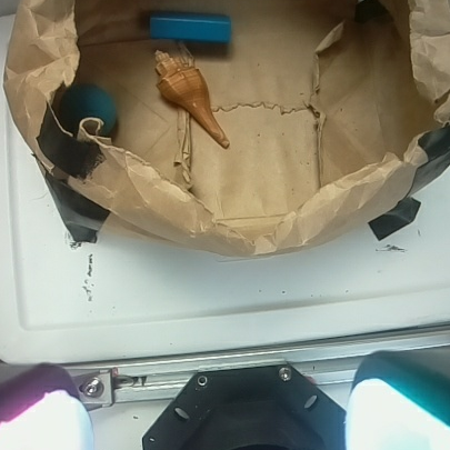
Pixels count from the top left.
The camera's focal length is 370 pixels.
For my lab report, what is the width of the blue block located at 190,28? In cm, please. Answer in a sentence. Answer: From the image, the width of the blue block located at 190,28 is estimated at 2.2 cm.
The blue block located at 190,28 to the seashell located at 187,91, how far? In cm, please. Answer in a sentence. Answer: In the real scene, the blue block located at 190,28 and the seashell located at 187,91 are separated by 5.0 cm, point to point.
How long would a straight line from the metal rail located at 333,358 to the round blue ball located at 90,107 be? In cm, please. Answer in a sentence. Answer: Measured point to point, the metal rail located at 333,358 and the round blue ball located at 90,107 are 26.6 cm apart.
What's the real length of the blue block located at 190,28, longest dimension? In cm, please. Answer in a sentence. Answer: The length of the blue block located at 190,28 is about 6.3 cm.
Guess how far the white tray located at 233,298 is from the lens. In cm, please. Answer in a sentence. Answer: In this image, the depth of the white tray located at 233,298 is roughly 28.3 cm.
